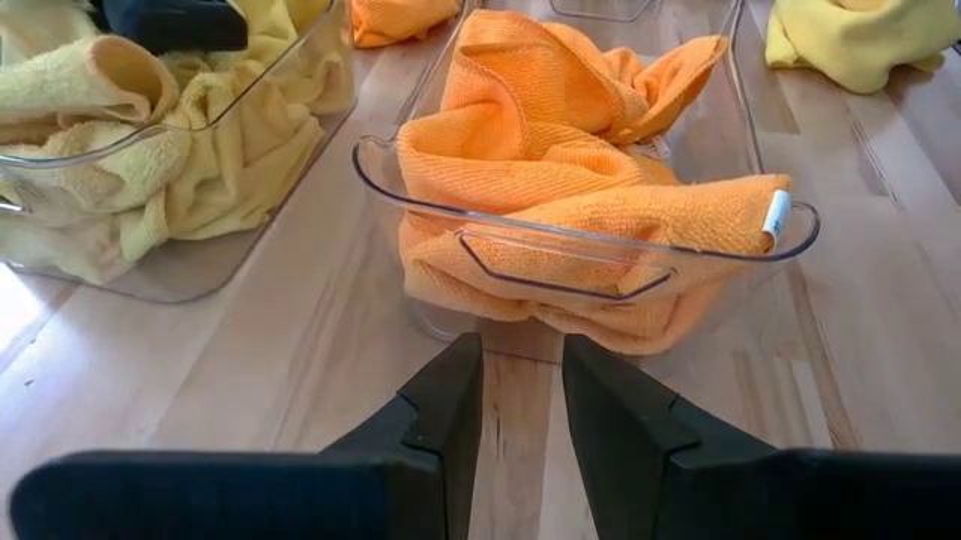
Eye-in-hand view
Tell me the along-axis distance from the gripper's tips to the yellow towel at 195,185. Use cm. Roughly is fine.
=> 16 cm
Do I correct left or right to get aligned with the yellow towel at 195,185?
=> left
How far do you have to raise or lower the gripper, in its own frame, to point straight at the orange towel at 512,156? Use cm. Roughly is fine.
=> up by 3 cm
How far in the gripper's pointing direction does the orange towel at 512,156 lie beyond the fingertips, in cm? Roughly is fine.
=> 13 cm
